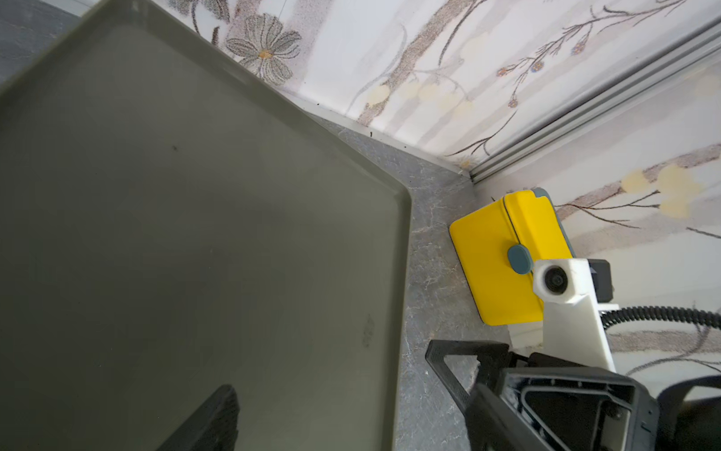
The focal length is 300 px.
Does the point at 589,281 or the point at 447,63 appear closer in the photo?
the point at 589,281

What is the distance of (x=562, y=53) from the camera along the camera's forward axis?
54.6 centimetres

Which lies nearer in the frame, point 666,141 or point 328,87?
point 328,87

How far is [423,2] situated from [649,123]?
49.1 centimetres

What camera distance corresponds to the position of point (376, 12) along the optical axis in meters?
0.426

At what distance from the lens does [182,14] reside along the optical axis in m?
0.377

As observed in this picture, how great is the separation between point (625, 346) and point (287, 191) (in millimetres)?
707

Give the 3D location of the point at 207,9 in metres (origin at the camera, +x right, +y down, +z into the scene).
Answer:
(-0.197, -0.258, 0.378)

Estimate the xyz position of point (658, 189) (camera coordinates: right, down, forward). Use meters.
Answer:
(0.537, -0.061, 0.563)

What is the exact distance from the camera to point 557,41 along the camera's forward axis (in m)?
0.522

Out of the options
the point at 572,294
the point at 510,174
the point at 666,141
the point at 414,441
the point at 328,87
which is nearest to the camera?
the point at 572,294

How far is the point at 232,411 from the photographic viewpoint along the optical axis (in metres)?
0.089

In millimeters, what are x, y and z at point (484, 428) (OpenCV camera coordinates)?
(34, 52, 82)

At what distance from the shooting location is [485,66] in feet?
1.789

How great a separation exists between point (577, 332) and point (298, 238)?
7.84 inches

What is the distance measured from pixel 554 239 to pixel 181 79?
614 mm

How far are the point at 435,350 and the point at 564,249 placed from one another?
509 millimetres

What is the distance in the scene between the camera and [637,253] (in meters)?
0.576

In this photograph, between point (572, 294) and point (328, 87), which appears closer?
point (572, 294)

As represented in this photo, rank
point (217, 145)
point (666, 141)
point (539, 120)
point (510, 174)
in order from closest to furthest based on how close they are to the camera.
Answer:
point (217, 145), point (666, 141), point (539, 120), point (510, 174)

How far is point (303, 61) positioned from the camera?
0.463 meters

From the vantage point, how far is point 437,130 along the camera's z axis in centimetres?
67.2

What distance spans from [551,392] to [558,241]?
486 mm
